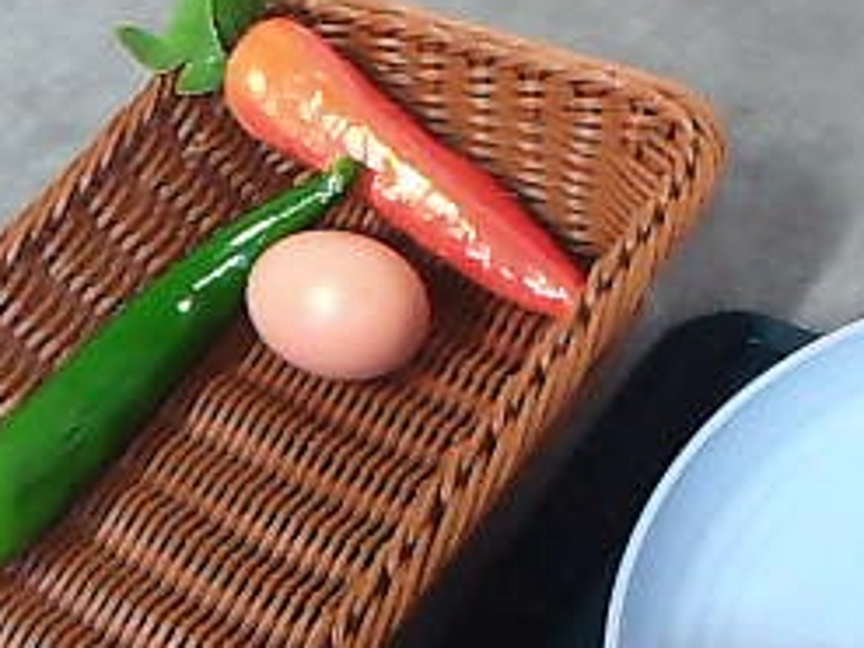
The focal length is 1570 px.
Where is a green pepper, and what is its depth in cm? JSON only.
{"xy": [36, 460], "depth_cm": 45.6}
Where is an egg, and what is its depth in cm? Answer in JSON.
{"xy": [341, 302], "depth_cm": 45.7}
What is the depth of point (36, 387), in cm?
49.1
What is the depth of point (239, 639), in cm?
43.8
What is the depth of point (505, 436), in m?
0.390
